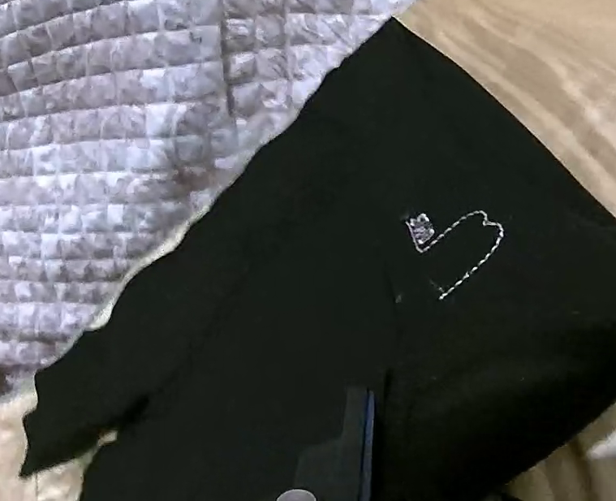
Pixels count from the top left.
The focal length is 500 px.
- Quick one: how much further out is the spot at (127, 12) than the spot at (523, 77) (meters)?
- Around 0.186 meters
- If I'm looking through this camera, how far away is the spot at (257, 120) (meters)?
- Around 0.474 meters
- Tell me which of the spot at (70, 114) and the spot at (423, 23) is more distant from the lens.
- The spot at (70, 114)
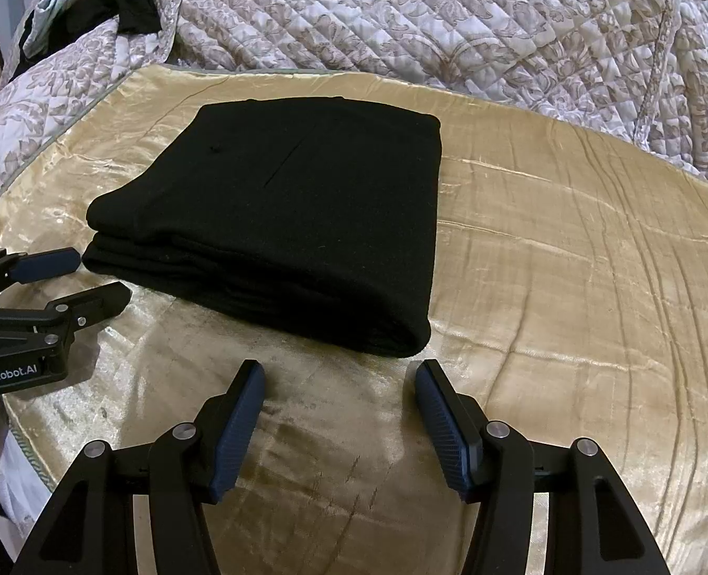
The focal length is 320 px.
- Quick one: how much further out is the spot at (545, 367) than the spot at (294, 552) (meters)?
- Around 0.037 meters
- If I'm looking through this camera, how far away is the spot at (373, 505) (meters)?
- Around 0.086 meters
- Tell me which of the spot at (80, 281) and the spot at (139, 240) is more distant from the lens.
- The spot at (80, 281)
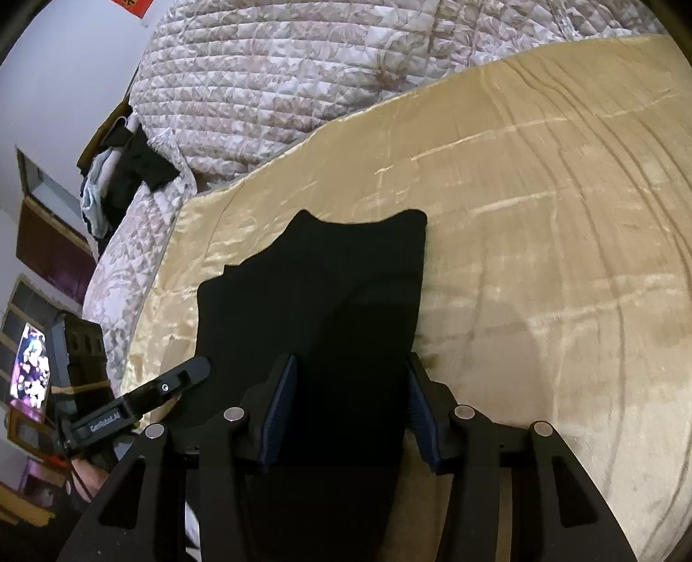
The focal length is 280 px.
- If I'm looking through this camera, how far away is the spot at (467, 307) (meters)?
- Around 0.110 meters
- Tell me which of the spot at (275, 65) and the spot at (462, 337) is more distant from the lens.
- The spot at (275, 65)
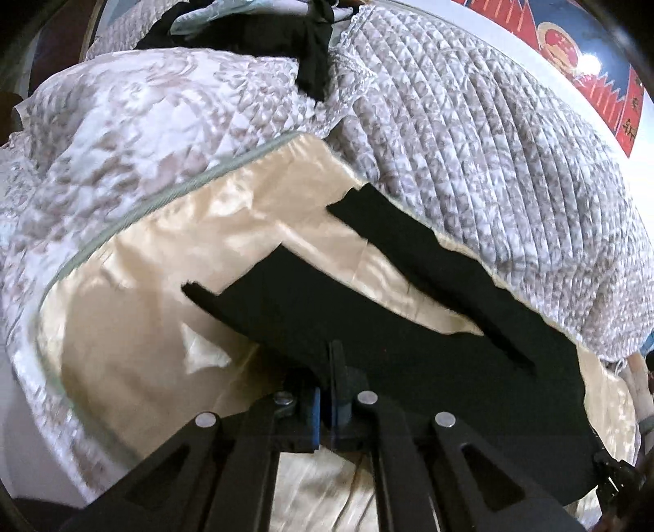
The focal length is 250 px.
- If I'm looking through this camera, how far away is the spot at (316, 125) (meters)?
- Around 0.388 meters
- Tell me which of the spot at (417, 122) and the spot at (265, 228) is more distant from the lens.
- The spot at (417, 122)
